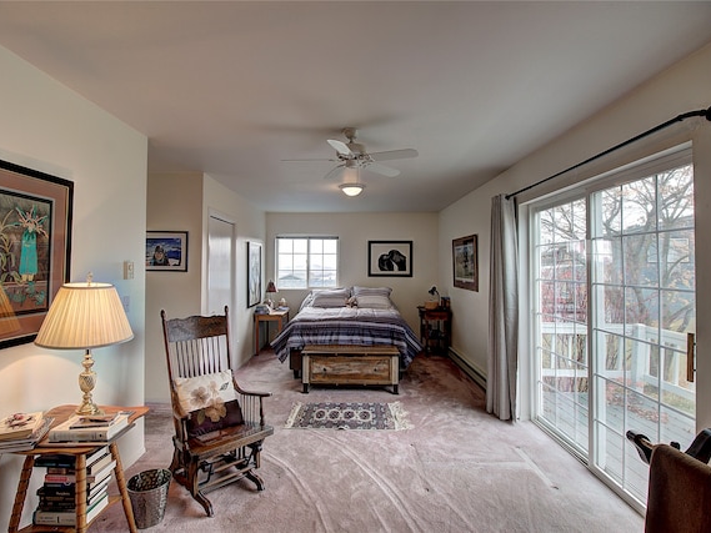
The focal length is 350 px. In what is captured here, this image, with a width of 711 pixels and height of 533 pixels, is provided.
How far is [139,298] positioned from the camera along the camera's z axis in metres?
2.57

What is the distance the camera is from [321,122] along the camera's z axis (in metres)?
2.32

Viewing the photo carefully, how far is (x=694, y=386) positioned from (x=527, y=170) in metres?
1.95

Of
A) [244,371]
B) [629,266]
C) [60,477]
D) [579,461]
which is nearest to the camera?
[60,477]

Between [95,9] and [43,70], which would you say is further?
[43,70]

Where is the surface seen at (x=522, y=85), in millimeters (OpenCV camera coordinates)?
(884, -958, 1857)

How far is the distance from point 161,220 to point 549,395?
4.08 metres

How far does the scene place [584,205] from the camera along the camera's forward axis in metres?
2.56

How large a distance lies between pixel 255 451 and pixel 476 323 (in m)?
3.14

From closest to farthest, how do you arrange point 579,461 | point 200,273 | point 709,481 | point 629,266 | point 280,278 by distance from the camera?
1. point 709,481
2. point 629,266
3. point 579,461
4. point 200,273
5. point 280,278

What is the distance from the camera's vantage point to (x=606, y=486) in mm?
2258

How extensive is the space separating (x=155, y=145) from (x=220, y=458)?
2450 mm

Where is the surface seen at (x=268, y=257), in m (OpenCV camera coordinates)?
(-1.60, -0.15, 6.28)

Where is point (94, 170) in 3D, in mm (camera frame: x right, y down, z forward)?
(-1628, -598, 2127)

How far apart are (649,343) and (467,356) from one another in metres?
2.93

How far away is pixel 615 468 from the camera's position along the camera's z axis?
226 centimetres

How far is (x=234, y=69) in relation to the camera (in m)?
1.70

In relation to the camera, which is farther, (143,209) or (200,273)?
(200,273)

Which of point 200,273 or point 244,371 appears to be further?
point 244,371

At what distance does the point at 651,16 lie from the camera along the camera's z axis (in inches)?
53.5

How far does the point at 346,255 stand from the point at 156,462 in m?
4.34

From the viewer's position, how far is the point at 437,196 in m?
4.89

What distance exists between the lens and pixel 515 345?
317 centimetres
